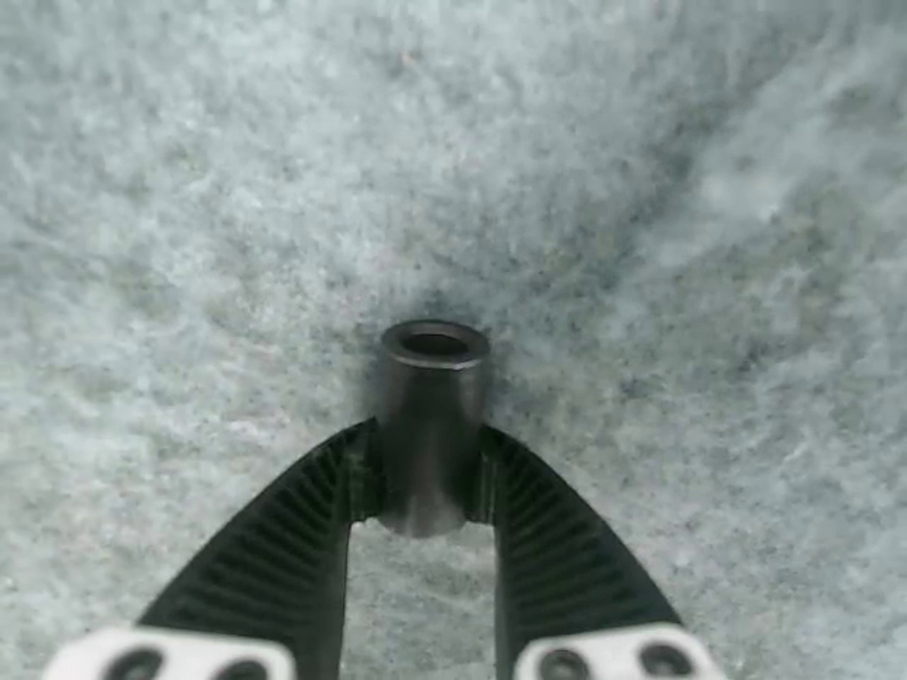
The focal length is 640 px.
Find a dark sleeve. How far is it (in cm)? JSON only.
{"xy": [428, 411], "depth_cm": 10.2}
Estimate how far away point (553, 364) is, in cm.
11.4
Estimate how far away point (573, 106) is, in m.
0.097
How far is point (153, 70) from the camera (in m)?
0.096
